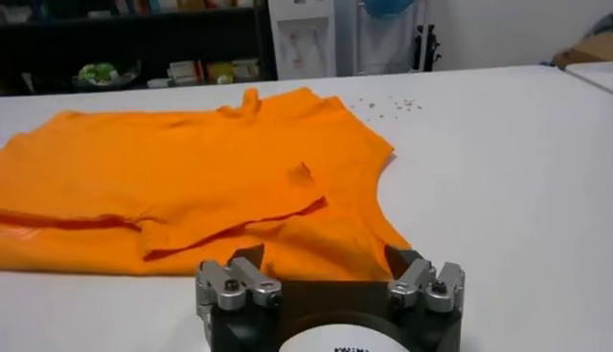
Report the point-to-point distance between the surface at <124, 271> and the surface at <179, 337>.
about 8.2 centimeters
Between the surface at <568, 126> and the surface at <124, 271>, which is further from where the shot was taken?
the surface at <568, 126>
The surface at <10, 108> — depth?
about 61.6 centimeters
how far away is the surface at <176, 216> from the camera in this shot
about 29.4 centimeters
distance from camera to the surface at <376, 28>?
about 178.1 centimeters
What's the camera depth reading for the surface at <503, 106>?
about 44.1 centimeters
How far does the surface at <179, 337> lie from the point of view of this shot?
about 19.7 centimeters
